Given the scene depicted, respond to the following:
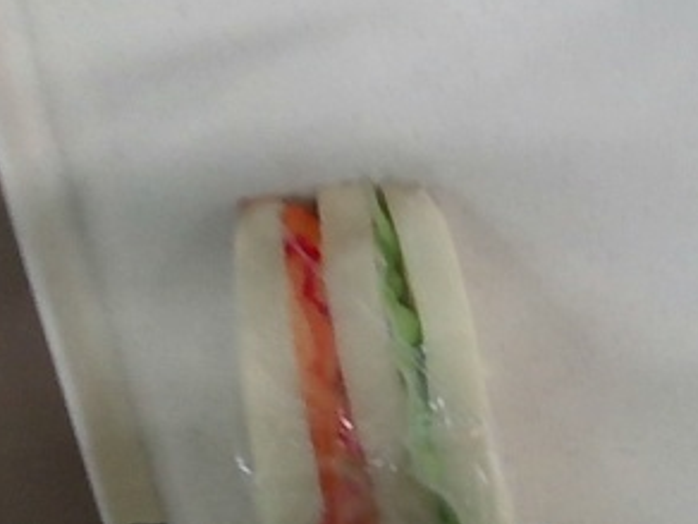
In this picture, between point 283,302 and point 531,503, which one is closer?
point 283,302

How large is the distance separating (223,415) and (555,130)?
4.31 inches

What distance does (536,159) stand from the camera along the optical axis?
0.21 metres

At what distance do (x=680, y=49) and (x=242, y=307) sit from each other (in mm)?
111

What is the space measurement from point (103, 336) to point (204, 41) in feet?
0.26

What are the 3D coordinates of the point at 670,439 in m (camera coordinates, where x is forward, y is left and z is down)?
(0.227, -0.081, 0.044)

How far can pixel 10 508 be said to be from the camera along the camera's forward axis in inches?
10.25

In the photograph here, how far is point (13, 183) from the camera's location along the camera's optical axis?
0.738ft

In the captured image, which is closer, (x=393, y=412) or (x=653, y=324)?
(x=393, y=412)

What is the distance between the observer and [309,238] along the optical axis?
0.680 feet

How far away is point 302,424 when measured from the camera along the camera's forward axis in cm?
18.4

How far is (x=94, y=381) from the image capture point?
0.786 feet

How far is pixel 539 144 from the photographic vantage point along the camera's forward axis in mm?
211

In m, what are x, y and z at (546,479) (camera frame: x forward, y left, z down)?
(0.234, -0.051, 0.056)

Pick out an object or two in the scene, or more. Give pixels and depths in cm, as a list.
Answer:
- sandwich (362, 470): 18.0 cm

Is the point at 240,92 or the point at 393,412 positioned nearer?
the point at 393,412

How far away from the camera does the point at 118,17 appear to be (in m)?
0.21

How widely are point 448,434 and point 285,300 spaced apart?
0.04 meters
